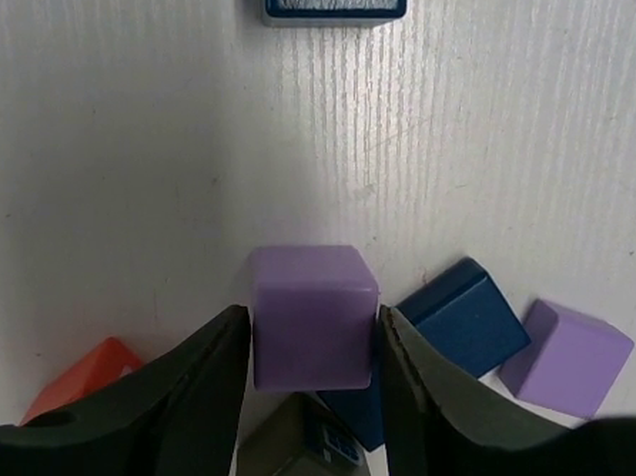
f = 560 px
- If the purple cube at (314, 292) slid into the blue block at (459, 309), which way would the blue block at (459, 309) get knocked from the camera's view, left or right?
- Right.
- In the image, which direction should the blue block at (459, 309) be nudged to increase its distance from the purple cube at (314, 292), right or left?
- Right.
